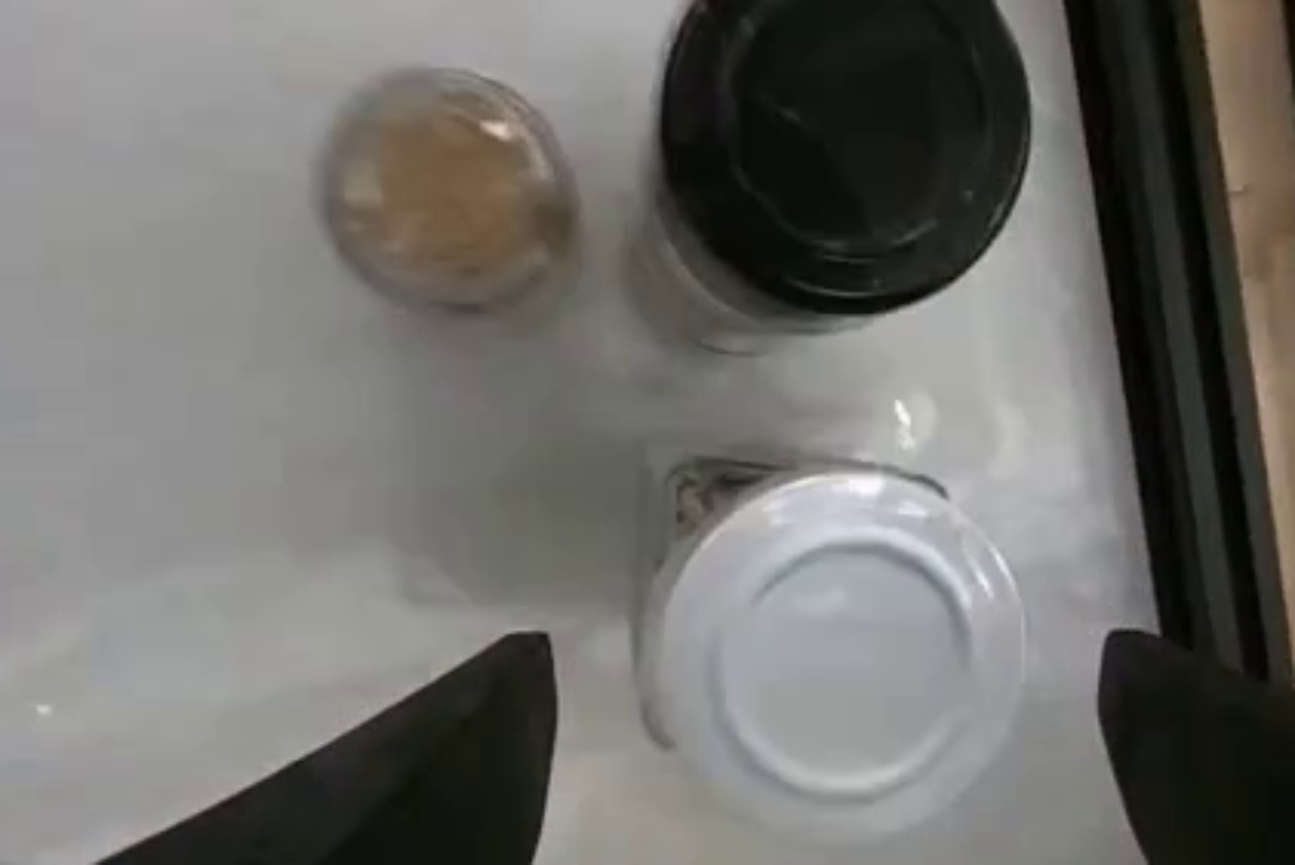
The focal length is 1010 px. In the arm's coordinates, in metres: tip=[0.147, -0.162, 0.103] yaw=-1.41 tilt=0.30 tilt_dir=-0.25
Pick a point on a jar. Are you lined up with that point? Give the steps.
Jar: pixel (841, 651)
Where the gripper would land: (821, 655)
Offset right in the image ≈ 0.003 m
Offset up in the image ≈ 0.001 m
Image right, in the arm's axes = (cos(yaw), sin(yaw)) = (cos(-1.41), sin(-1.41)) = (0.160, -0.987)
Image up, in the arm's axes = (-sin(yaw), cos(yaw)) = (0.987, 0.160)
Move = offset right · image right + offset up · image up = 0.003 · (0.160, -0.987) + 0.001 · (0.987, 0.160) = (0.001, -0.003) m
New position = tip + move = (0.147, -0.162) + (0.001, -0.003) = (0.148, -0.165) m
Distance to move = √(0.001² + (-0.003)²) = 0.003 m
Lined up (within 0.02 m)? 0.003 < 0.02, so yes
